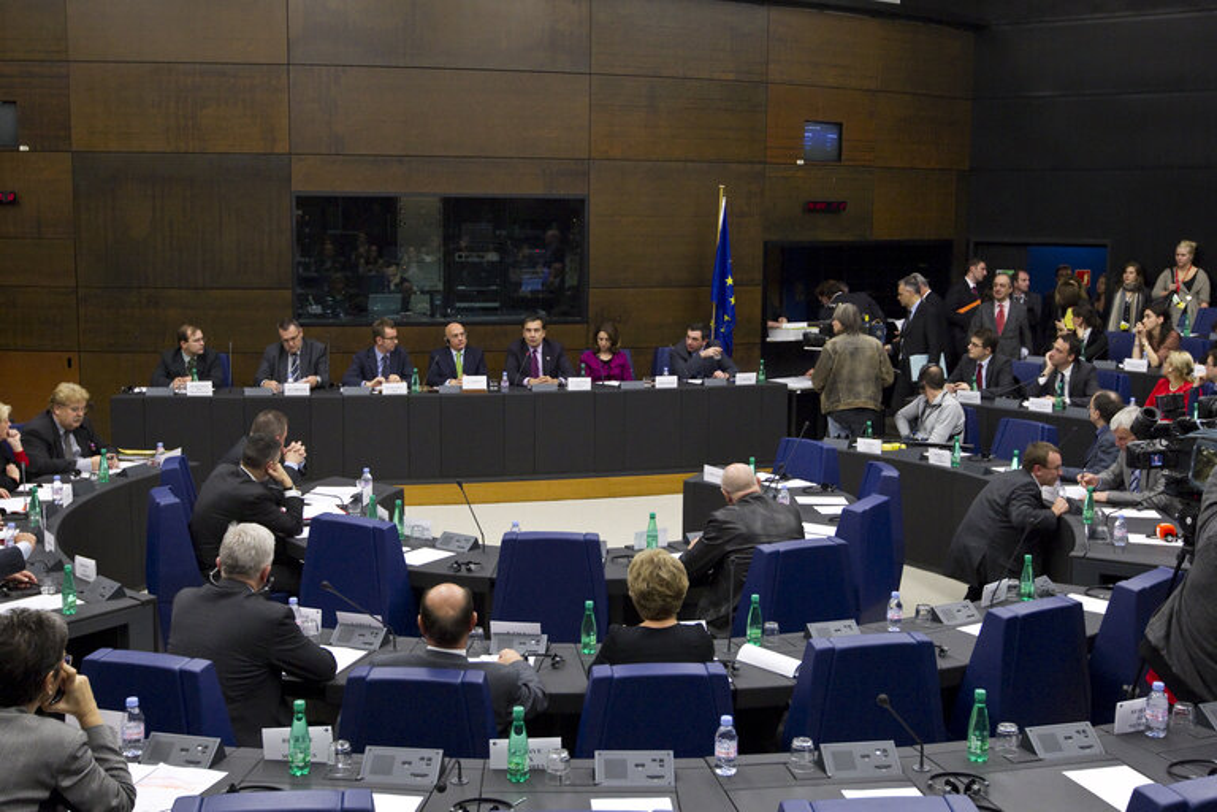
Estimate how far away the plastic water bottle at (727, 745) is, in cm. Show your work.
Endpoints: (726, 714), (725, 777)
Actual size ≈ 17.7 cm
Size in pixels = sqrt((726 - 725)^2 + (777 - 714)^2) = 63 px
Focal length ≈ 1360 px
Depth = focal length * actual size / size in pixels = 1360 * 17.7 / 63 = 382.1 cm
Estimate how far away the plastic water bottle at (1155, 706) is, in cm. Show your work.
Endpoints: (1159, 681), (1154, 738)
Actual size ≈ 17.1 cm
Size in pixels = sqrt((1159 - 1154)^2 + (738 - 681)^2) = 57 px
Depth = focal length * actual size / size in pixels = 1360 * 17.1 / 57 = 408.0 cm
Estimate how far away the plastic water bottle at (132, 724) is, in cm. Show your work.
Endpoints: (134, 696), (133, 761)
Actual size ≈ 18.3 cm
Size in pixels = sqrt((134 - 133)^2 + (761 - 696)^2) = 65 px
Depth = focal length * actual size / size in pixels = 1360 * 18.3 / 65 = 382.9 cm
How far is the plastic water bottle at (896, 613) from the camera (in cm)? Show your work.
Endpoints: (895, 590), (894, 631)
Actual size ≈ 16.3 cm
Size in pixels = sqrt((895 - 894)^2 + (631 - 590)^2) = 41 px
Depth = focal length * actual size / size in pixels = 1360 * 16.3 / 41 = 540.7 cm
